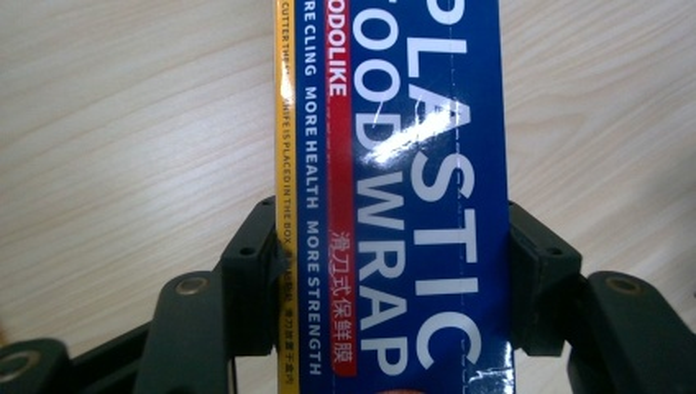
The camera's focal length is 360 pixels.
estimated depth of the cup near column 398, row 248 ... Not in frame
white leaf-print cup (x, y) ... Not in view
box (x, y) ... column 411, row 123
